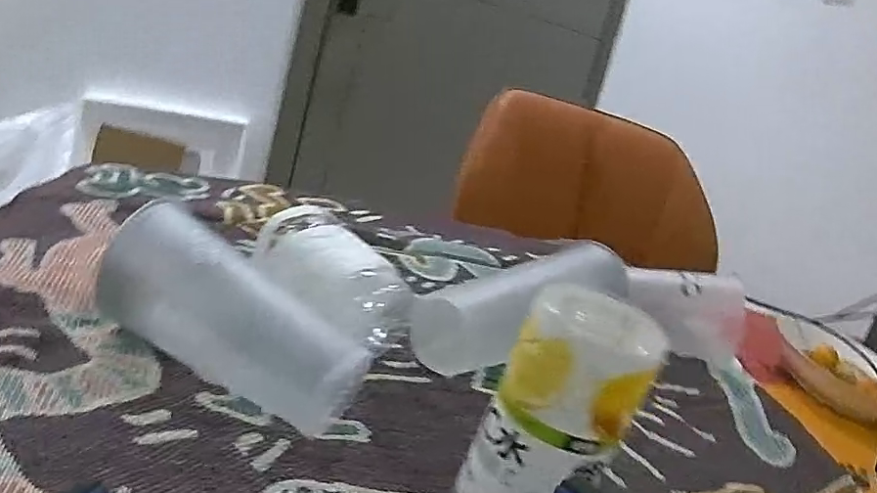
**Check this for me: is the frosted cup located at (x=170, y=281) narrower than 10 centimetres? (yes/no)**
Yes

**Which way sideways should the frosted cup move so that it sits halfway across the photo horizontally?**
Right

